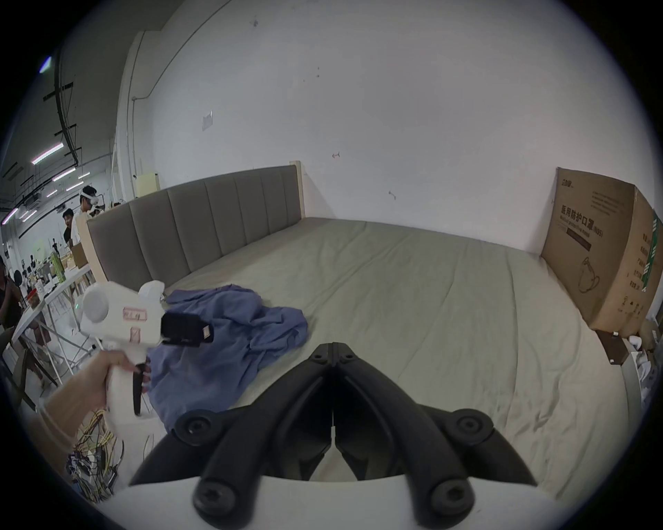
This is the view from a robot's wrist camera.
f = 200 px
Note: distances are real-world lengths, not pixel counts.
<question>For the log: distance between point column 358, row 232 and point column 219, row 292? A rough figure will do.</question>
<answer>I get 0.67m.</answer>
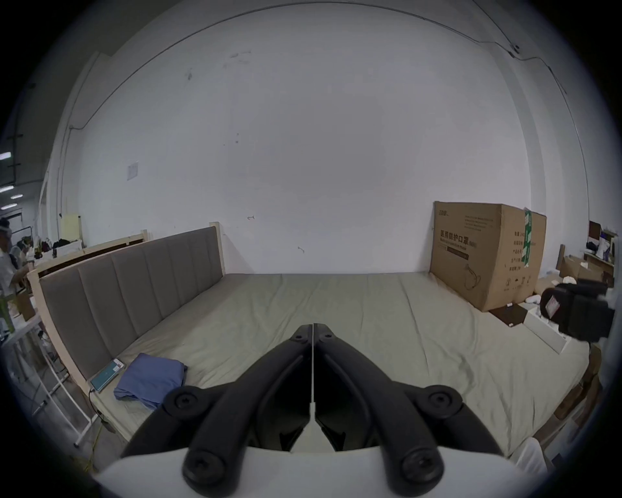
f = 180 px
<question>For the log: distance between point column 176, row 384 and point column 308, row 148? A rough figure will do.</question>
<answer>I get 1.30m.</answer>
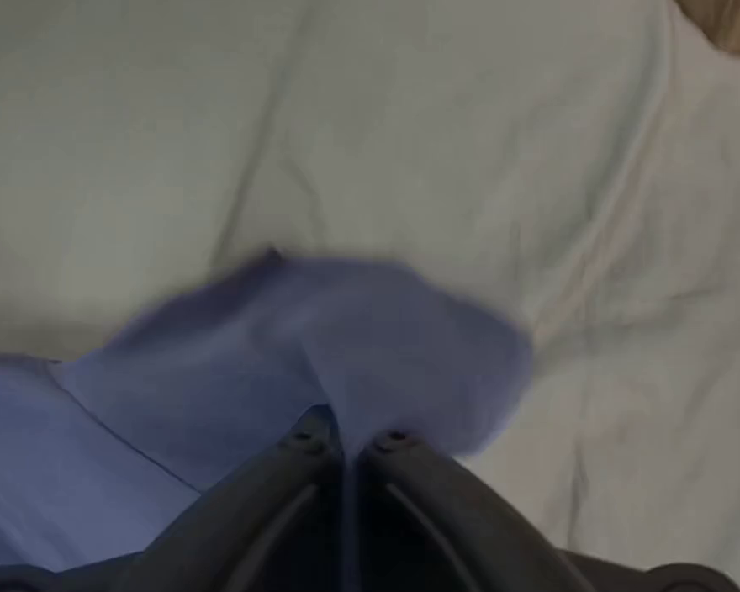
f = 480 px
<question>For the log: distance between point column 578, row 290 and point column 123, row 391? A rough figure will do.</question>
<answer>I get 0.24m.</answer>
